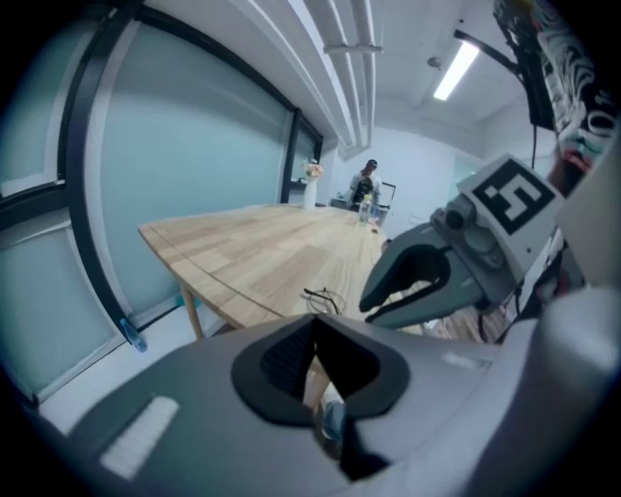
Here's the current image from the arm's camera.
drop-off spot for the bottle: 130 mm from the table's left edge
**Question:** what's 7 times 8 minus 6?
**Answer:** 50

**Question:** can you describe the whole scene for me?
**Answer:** a gripper's dark jaws are in the foreground, with another gripper carrying a black and white square marker on the right. beyond them is a long light wood table with a pair of glasses, a vase of flowers and a clear bottle on it, and someone in a dark cap is at the far end. there are big frosted panels with dark frames on the left and white pipes along the ceiling.

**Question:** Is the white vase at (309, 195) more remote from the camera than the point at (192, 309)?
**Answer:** Yes

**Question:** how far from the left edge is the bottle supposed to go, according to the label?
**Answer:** 130 mm

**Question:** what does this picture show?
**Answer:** it's a fisheye view of a bright room with grippers up close next to a long wooden table.

